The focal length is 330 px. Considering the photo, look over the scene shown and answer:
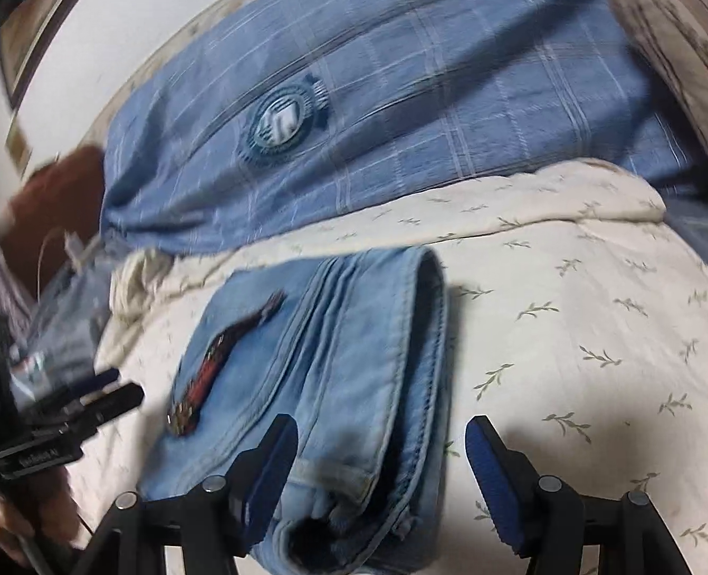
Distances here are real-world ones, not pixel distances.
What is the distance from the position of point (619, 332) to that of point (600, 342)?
0.017 m

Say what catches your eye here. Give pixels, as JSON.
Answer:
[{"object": "brown headboard", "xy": [56, 182]}]

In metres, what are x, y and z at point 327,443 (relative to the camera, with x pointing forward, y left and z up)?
(0.132, 0.013, -0.069)

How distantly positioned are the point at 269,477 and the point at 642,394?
178 millimetres

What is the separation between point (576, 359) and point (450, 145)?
29.4 centimetres

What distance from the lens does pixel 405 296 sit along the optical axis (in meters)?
0.169

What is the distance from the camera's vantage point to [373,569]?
0.101m

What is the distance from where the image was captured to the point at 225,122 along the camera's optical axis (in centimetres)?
46.3

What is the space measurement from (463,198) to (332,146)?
0.181 m

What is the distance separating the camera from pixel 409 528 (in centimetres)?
10.6

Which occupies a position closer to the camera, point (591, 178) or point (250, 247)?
point (591, 178)

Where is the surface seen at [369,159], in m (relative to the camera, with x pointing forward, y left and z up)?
(0.396, -0.018, 0.166)

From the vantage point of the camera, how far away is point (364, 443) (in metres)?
0.128

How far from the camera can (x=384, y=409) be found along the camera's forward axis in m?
0.143

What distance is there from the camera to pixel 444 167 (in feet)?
1.156

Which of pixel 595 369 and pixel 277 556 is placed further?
pixel 595 369

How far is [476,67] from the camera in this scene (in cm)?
30.5

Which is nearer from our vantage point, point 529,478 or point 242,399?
point 529,478
